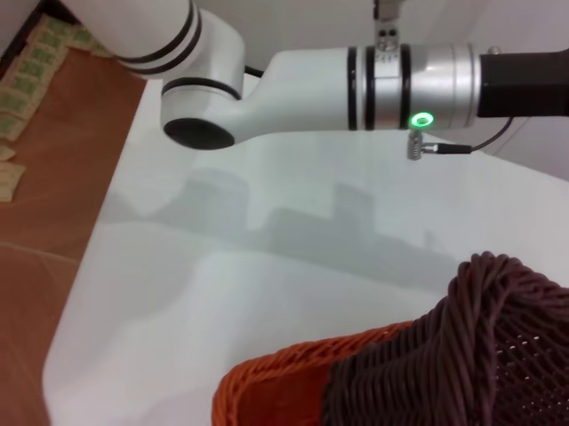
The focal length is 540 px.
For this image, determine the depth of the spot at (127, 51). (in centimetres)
29.2 centimetres
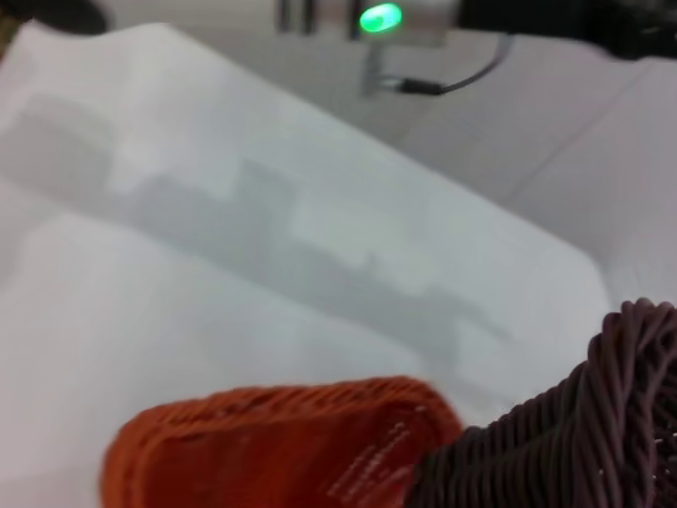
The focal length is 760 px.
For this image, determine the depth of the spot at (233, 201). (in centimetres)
55.7 centimetres
